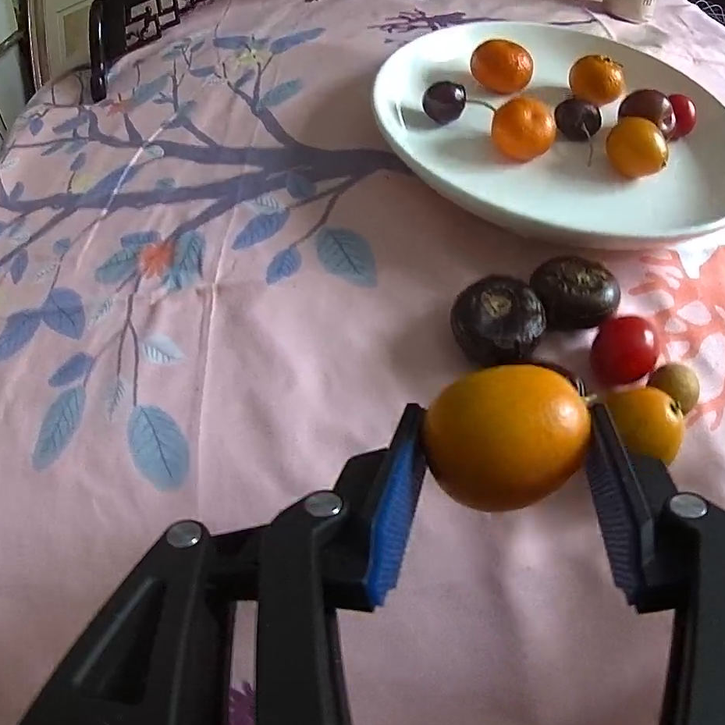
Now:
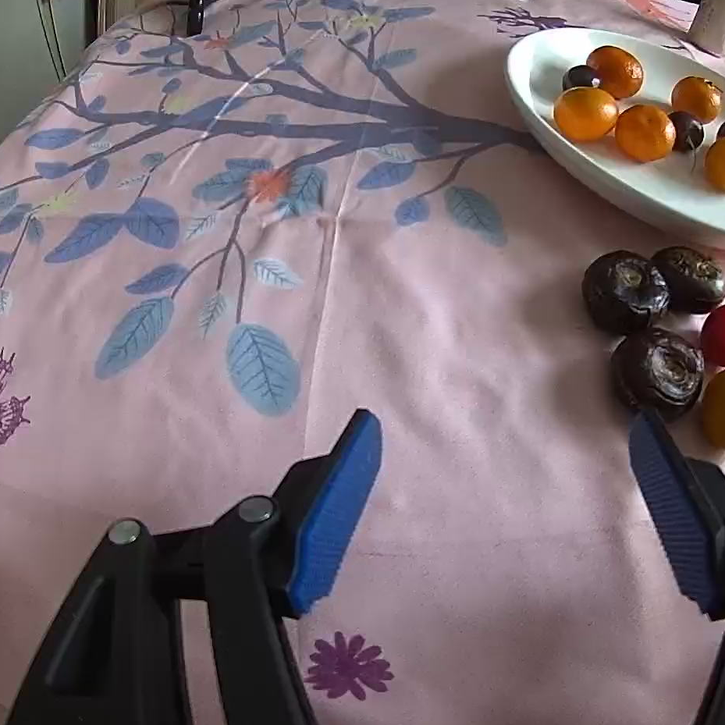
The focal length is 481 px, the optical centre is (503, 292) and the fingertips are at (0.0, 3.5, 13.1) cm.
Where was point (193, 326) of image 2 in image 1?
[101, 412]
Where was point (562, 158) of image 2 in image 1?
[429, 180]
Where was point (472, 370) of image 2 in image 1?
[340, 424]
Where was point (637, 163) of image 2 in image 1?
[521, 164]
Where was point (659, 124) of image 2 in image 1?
[542, 119]
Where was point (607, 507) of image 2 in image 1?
[484, 555]
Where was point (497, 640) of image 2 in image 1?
[381, 687]
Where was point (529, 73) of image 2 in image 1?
[404, 87]
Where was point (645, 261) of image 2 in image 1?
[517, 283]
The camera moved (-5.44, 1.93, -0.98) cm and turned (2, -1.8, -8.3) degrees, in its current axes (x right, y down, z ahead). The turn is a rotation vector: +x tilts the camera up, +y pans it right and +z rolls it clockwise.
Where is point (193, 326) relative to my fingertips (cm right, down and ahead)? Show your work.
In image 1: (101, 412)
Lens distortion: too large to triangulate
Estimated depth ≈ 17.0 cm
Right of the camera ≈ -13.0 cm
Down from the camera ≈ 1.4 cm
From the fingertips = (right, down, depth) - fingertips = (-13.0, 1.4, 17.0) - (0.0, 3.5, 13.1) = (-13.0, -2.1, 3.9) cm
Is that point where the fingertips would close? no
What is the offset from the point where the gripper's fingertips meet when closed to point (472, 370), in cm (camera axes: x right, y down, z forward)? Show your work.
In image 1: (340, 424)
Lens distortion: too large to triangulate
Estimated depth ≈ 18.8 cm
Right of the camera = (x - centre x) · depth / focal length = (472 - 503) · 18.8 / 481 = -1.2 cm
Down from the camera = (y - centre y) · depth / focal length = (370 - 292) · 18.8 / 481 = 3.0 cm
From the fingertips = (right, down, depth) - fingertips = (-1.2, 3.0, 18.8) - (0.0, 3.5, 13.1) = (-1.2, -0.5, 5.7) cm
Is that point where the fingertips would close? no
